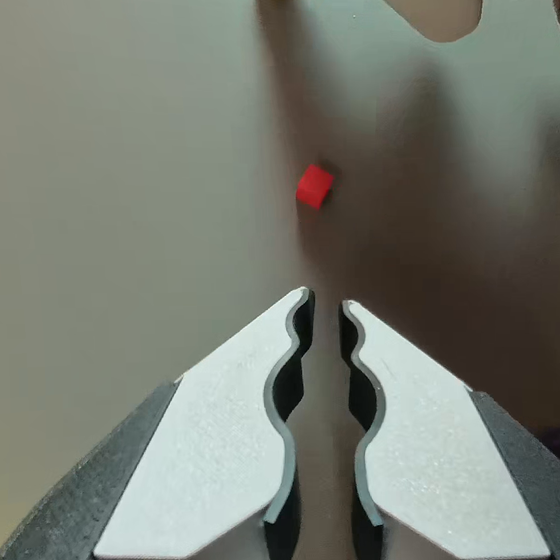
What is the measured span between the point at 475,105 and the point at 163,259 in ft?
0.456

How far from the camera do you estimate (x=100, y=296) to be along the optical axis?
166mm

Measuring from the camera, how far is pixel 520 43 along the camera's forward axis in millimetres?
201

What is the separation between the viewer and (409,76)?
0.635ft

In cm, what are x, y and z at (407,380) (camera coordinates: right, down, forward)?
(2.8, 2.2, 9.3)

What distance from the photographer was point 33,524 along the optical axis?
69 millimetres

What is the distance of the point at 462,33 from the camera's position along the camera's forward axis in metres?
0.171

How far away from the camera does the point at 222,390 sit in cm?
9.4

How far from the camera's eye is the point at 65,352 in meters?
0.161

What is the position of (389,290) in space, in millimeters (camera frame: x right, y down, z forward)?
(43, 5, 174)

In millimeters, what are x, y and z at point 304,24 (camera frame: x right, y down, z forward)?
(12, -96, 195)

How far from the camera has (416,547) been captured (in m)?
0.060

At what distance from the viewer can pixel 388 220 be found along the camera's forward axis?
0.590ft
